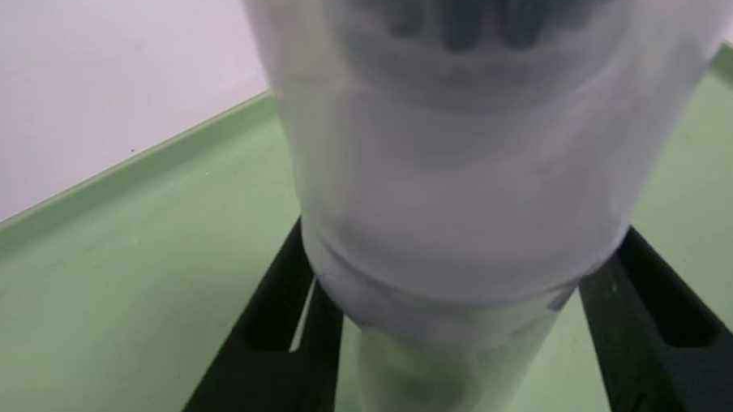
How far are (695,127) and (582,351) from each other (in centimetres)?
10.9

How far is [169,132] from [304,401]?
17.2 cm

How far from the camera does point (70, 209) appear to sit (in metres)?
0.201

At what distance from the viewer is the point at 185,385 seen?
0.166m

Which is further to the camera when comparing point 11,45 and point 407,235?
point 11,45

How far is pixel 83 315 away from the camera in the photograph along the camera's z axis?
0.596 ft

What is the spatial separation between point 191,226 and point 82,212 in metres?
0.042

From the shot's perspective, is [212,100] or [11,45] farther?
[11,45]

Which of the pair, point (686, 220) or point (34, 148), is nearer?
point (686, 220)

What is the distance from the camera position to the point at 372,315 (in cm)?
9.9

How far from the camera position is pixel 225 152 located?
0.214 meters

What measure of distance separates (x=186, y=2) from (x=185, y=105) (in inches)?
2.84

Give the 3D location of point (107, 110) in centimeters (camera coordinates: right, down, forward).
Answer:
(-11.1, -4.1, 23.6)

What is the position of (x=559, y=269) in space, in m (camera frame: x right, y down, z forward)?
(0.035, 0.012, 0.093)

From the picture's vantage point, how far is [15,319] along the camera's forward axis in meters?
0.183

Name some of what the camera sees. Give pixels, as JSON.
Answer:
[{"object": "upright white bottle", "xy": [461, 156]}]

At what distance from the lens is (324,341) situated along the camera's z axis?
0.096 metres

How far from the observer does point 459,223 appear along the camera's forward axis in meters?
0.089
